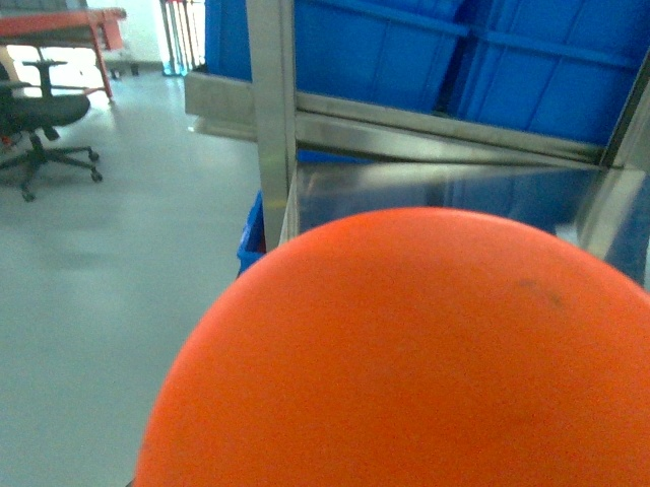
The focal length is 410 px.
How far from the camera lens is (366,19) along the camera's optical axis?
71.6 centimetres

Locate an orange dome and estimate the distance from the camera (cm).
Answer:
[406,355], 6.7 cm

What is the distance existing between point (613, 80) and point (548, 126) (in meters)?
0.121

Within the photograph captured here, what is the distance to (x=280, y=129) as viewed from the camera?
0.681 meters

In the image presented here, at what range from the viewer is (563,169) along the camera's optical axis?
0.720 metres

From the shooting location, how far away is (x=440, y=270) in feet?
0.252

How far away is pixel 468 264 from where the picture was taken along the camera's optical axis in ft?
0.256

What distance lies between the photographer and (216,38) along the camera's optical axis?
0.717m

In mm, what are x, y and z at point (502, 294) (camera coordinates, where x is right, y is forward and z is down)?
(31, 73, 8)

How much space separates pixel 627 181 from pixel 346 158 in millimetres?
480

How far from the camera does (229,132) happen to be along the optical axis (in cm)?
73.6

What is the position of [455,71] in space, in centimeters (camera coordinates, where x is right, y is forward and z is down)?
(24.6, 81.2, -36.2)

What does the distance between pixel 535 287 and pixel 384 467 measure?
4.2 cm

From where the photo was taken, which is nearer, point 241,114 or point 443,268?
point 443,268

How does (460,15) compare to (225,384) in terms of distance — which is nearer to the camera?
(225,384)

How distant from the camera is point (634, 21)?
0.666 m

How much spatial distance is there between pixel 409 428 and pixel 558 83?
2.746 feet
